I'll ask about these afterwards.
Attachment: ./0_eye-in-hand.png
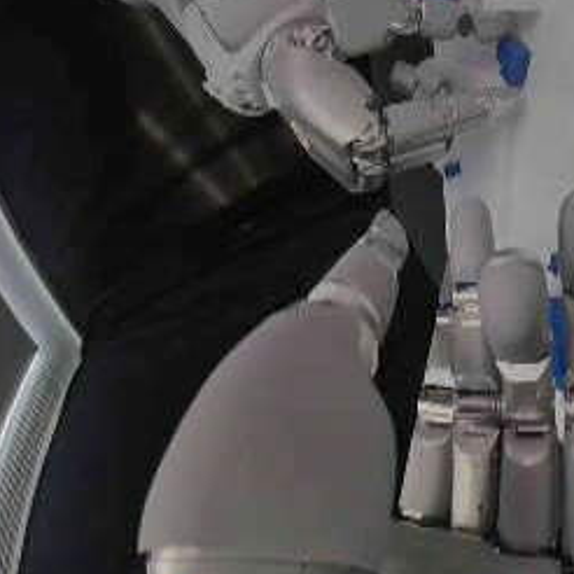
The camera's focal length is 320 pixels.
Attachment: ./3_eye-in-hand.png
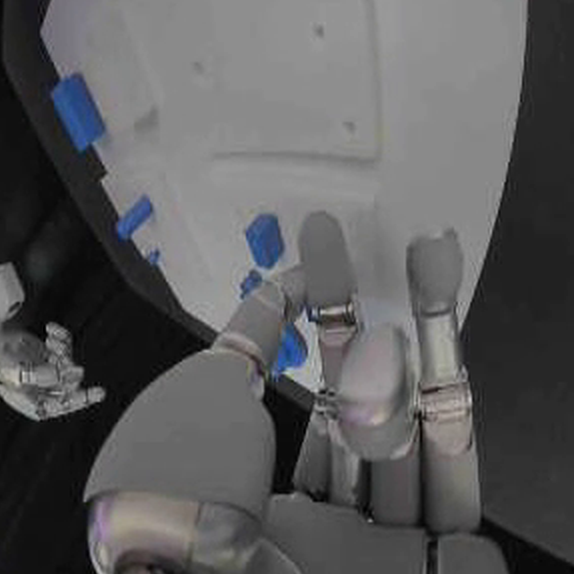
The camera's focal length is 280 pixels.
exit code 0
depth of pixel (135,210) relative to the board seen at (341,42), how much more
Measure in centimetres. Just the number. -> 13.7
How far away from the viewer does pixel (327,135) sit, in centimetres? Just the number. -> 11.0
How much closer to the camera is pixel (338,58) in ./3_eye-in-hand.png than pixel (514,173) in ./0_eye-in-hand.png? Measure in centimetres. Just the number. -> 9.3
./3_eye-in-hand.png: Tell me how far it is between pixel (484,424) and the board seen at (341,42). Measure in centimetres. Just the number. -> 21.3
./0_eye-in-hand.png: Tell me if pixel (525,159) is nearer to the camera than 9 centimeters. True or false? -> false
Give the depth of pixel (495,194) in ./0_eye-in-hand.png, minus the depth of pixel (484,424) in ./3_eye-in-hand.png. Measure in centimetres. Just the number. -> 5.0
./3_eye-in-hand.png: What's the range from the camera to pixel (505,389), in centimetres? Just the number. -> 13.3
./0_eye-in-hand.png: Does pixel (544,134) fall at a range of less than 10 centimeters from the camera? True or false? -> false
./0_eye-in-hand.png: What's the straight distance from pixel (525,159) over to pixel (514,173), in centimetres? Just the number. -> 1.7
